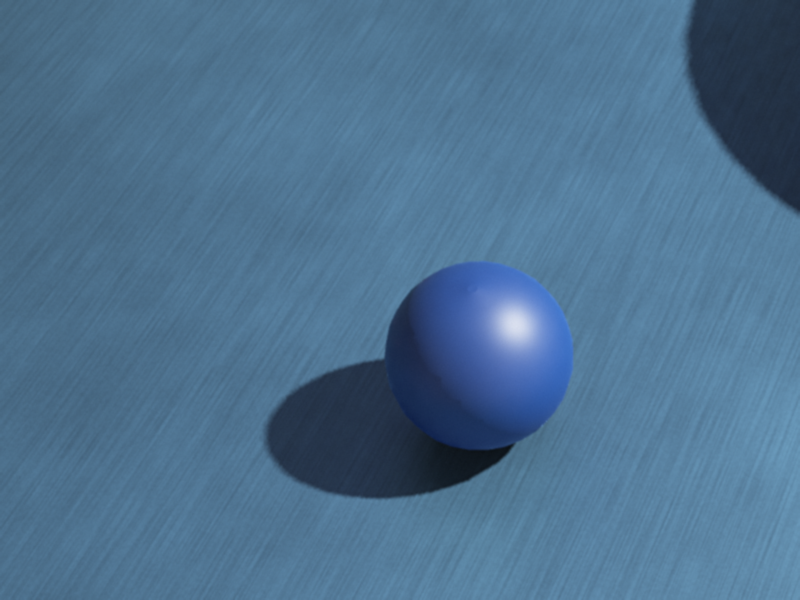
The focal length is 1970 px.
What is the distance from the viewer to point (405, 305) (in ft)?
1.347

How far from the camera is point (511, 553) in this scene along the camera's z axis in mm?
404

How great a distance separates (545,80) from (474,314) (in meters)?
0.129

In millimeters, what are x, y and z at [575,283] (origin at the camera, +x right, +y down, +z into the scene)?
(41, -4, 458)

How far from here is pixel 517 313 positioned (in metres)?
0.401

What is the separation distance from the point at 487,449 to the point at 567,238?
75 millimetres

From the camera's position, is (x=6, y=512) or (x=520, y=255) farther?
(x=520, y=255)

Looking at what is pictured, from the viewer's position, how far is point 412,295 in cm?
41.1

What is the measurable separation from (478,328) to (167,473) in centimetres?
8.0

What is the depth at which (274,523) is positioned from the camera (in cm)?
41.6

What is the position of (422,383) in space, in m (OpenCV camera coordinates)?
(0.005, 0.017, 0.402)

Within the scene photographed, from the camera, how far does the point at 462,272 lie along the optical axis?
1.339ft

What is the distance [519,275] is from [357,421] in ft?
0.171

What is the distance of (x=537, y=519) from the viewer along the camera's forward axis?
41.0 cm

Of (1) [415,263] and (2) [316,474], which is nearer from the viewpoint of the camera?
(2) [316,474]

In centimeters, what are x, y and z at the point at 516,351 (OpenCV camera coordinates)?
(2.4, 1.0, 39.8)

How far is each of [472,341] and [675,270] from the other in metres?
0.079

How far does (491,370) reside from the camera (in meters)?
0.397

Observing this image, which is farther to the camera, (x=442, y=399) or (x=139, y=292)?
(x=139, y=292)

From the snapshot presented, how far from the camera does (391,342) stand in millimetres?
410

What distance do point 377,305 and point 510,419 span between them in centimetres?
6.6
